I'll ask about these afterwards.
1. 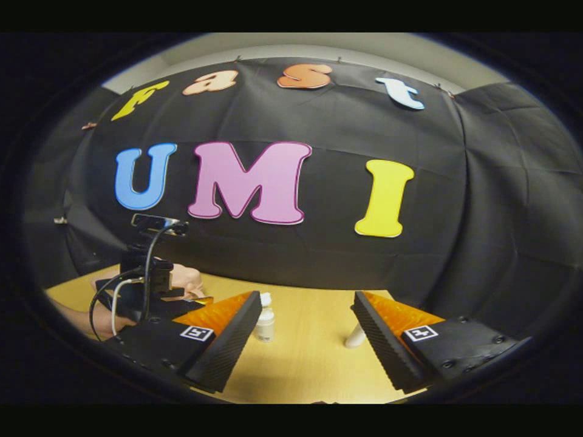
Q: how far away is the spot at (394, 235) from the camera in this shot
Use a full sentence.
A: The spot at (394, 235) has a depth from the camera of 50.0 centimetres.
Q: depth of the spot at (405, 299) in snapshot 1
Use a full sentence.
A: The depth of the spot at (405, 299) in snapshot 1 is 56.2 centimetres.
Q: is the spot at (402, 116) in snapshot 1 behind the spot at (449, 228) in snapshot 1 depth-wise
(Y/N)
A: N
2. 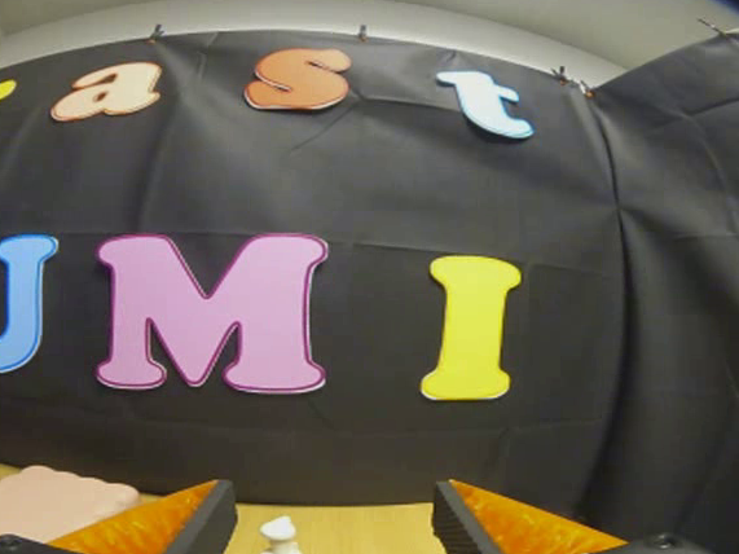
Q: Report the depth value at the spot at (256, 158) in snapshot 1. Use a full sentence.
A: The spot at (256, 158) in snapshot 1 sits 47.4 centimetres from the camera.
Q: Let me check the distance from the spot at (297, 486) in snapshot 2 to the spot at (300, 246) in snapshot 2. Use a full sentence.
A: The actual distance between the spot at (297, 486) in snapshot 2 and the spot at (300, 246) in snapshot 2 is close to 43.1 centimetres.
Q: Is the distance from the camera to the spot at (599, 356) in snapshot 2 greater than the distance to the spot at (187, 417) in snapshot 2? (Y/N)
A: Y
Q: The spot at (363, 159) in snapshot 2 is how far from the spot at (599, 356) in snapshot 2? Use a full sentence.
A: In the real scene, the spot at (599, 356) in snapshot 2 and the spot at (363, 159) in snapshot 2 are separated by 59.1 centimetres, point to point.
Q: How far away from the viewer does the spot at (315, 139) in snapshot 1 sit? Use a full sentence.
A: The camera sees the spot at (315, 139) in snapshot 1 at a depth of 45.3 centimetres.
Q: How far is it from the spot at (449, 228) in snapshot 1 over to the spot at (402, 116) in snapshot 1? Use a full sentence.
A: Going straight from the spot at (449, 228) in snapshot 1 to the spot at (402, 116) in snapshot 1 covers 48.1 centimetres.
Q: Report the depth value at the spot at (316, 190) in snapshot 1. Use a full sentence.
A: The camera sees the spot at (316, 190) in snapshot 1 at a depth of 48.5 centimetres.
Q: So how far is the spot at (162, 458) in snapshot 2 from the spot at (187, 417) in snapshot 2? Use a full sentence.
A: Going straight from the spot at (162, 458) in snapshot 2 to the spot at (187, 417) in snapshot 2 covers 10.7 centimetres.
